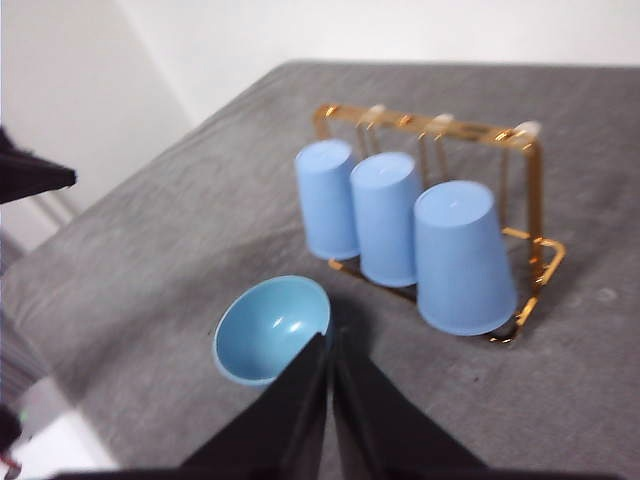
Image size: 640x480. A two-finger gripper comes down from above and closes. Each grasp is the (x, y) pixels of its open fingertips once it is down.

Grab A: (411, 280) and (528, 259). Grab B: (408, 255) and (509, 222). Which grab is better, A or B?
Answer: B

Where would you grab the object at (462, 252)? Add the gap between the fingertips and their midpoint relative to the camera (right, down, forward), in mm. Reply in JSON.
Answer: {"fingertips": [[408, 226], [512, 248]], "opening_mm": 87, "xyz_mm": [101, -1, 356]}

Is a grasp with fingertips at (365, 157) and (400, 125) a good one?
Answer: Yes

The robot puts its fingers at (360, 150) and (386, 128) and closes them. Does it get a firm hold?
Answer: Yes

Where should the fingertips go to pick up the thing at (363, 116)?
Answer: [[379, 149], [393, 133]]

